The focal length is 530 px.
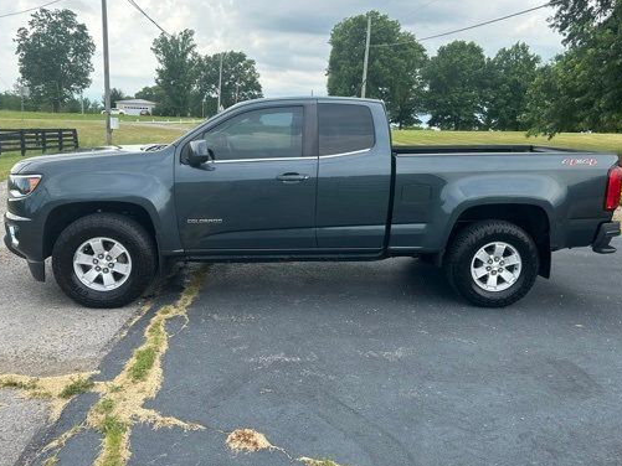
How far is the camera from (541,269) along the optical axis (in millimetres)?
5000

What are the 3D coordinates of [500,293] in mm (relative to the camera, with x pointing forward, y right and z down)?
(4815, 1750, 555)

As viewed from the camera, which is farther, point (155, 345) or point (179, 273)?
point (179, 273)

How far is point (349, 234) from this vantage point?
4733 millimetres

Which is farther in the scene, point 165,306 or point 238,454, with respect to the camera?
point 165,306

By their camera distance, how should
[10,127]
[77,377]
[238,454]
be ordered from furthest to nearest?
[10,127]
[77,377]
[238,454]

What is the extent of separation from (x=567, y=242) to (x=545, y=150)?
3.70 feet

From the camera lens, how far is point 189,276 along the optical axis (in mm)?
5651

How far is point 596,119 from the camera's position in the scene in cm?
1812

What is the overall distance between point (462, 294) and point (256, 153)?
229 centimetres

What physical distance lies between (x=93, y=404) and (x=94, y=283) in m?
1.74

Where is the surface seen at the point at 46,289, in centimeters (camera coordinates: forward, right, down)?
(508, -254, 54)

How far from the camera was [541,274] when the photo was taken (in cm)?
501

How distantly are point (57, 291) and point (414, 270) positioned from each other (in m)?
3.72

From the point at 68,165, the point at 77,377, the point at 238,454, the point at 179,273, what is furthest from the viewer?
the point at 179,273

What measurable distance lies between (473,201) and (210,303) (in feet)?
8.35

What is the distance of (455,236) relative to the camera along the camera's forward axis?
16.0 feet

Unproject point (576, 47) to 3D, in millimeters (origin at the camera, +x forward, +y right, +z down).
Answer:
(19802, 10069, -7034)

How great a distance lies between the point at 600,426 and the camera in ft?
9.74

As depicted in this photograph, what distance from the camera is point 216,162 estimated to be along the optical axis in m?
4.57

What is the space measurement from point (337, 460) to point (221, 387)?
988 mm

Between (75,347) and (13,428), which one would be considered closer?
(13,428)

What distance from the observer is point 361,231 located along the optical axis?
472cm
